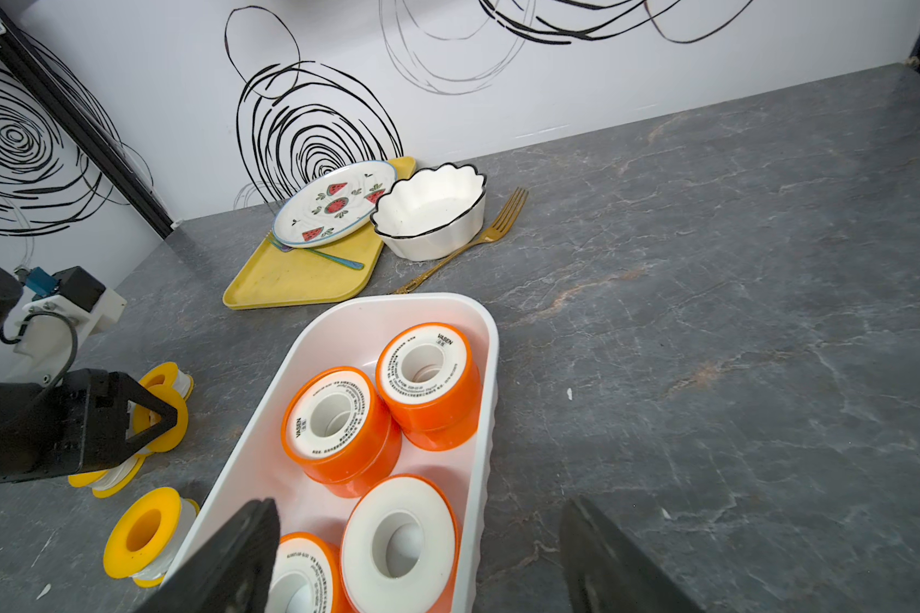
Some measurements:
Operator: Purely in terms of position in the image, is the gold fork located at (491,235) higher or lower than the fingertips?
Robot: Higher
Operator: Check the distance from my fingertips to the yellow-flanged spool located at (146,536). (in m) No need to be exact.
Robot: Around 0.30 m
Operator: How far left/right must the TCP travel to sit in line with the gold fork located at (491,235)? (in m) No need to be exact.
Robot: Right by 0.08 m
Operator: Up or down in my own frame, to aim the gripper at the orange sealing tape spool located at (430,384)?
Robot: Down
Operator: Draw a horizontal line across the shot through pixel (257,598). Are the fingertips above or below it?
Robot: Above
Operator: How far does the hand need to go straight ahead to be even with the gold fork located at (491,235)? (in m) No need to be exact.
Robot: Around 0.34 m
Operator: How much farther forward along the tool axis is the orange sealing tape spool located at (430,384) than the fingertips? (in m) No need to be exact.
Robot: Around 0.13 m
